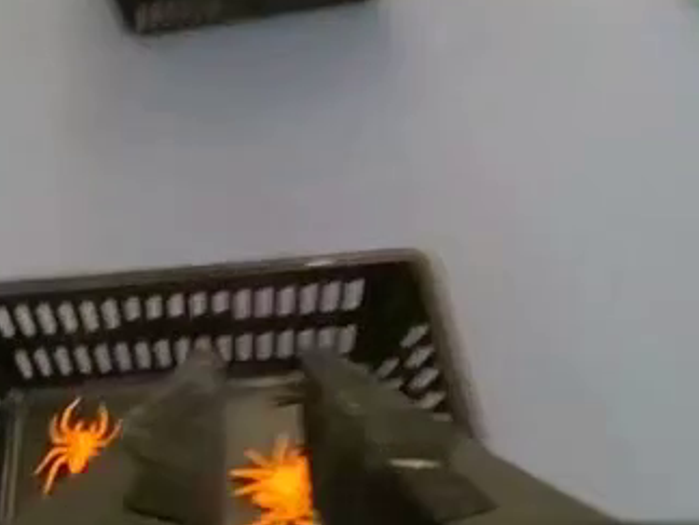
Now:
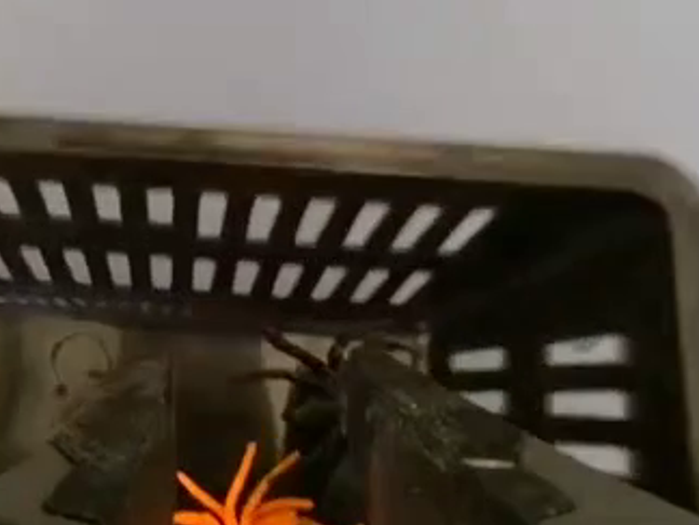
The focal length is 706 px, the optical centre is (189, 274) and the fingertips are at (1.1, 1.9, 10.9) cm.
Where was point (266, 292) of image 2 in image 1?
[274, 351]
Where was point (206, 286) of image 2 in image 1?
[246, 352]
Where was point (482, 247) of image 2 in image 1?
[366, 303]
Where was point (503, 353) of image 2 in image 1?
[395, 362]
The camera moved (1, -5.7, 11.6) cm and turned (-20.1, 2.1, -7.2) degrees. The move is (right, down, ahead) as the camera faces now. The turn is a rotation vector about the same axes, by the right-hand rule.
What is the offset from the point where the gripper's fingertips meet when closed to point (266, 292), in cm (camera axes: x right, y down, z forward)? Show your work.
Match in image 1: (274, 351)
Lens distortion: small
Without the rotation = (274, 351) rotated by (20.1, -2.1, 7.2) degrees = (255, 109)
Shift in y = 109 − 292 = -183 px
Pixels from centre = 109 − 274 = -165 px
Depth = (focal length × move down − pixels from centre × move ahead) / shift = (706 × (-5.7) − (-165) × 11.6) / (-183) = (-4024.2 − (-1914)) / (-183) = -2110.2 / (-183) = 11.5 cm
Right of the camera = (x − centre x) × depth / focal length = (266 − 189) × 11.5 / 706 = 1.3 cm
Down from the camera = (y − centre y) × depth / focal length = (292 − 274) × 11.5 / 706 = 0.3 cm
From the fingertips = (right, down, depth) − fingertips = (1.3, 0.3, 11.5) − (1.1, 1.9, 10.9) = (0.2, -1.6, 0.6) cm
Between the fingers? maybe
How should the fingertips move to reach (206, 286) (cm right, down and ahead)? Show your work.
Match in image 1: (246, 352)
Lens distortion: small
Without the rotation = (246, 352) rotated by (20.1, -2.1, 7.2) degrees = (226, 107)
Shift in y = 107 − 286 = -179 px
Pixels from centre = 107 − 274 = -167 px
Depth = (focal length × move down − pixels from centre × move ahead) / shift = (706 × (-5.7) − (-167) × 11.6) / (-179) = (-4024.2 − (-1937.2)) / (-179) = -2087 / (-179) = 11.7 cm
Right of the camera = (x − centre x) × depth / focal length = (206 − 189) × 11.7 / 706 = 0.3 cm
Down from the camera = (y − centre y) × depth / focal length = (286 − 274) × 11.7 / 706 = 0.2 cm
From the fingertips = (right, down, depth) − fingertips = (0.3, 0.2, 11.7) − (1.1, 1.9, 10.9) = (-0.8, -1.7, 0.8) cm
Between the fingers? maybe
